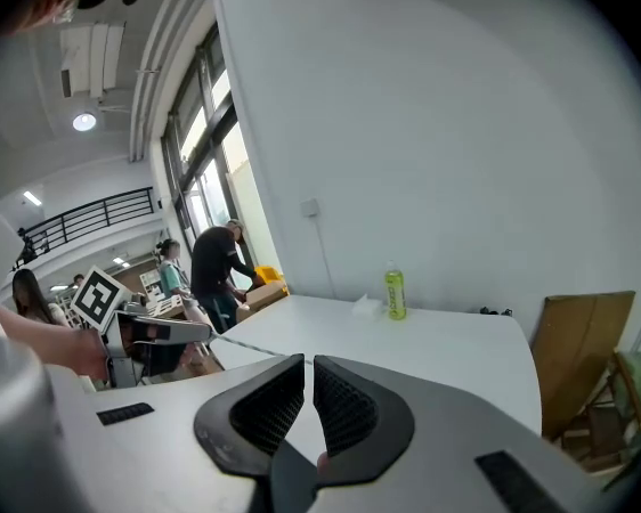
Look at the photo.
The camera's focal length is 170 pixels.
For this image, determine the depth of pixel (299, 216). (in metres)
0.968 metres or so.
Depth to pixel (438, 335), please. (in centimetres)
That's 43.7 centimetres.
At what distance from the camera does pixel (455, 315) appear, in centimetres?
It's 49.1 centimetres away.
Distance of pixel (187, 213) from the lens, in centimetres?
279.3 centimetres from the camera.
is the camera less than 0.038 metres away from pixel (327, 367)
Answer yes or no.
no
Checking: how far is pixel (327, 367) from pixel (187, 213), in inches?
Around 151.6 inches.
